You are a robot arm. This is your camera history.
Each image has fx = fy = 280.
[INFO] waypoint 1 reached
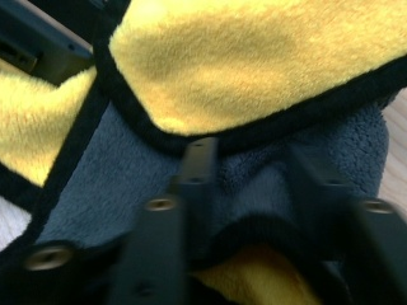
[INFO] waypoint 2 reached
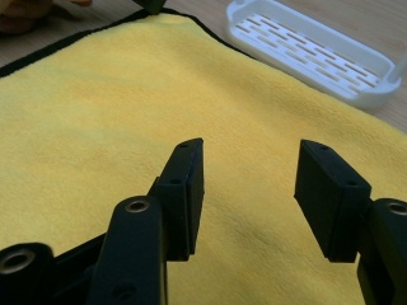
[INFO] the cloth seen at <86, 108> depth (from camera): 20.8 cm
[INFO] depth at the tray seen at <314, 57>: 24.1 cm
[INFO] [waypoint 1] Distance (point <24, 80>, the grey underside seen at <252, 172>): 10.5 cm
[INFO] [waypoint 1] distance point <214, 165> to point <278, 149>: 2.6 cm
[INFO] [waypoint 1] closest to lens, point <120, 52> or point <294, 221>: point <294, 221>
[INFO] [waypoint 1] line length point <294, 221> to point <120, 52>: 8.3 cm
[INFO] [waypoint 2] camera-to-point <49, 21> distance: 27.5 cm
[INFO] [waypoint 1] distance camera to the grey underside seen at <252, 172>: 9.5 cm
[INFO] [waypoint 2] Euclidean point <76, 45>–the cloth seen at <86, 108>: 7.4 cm
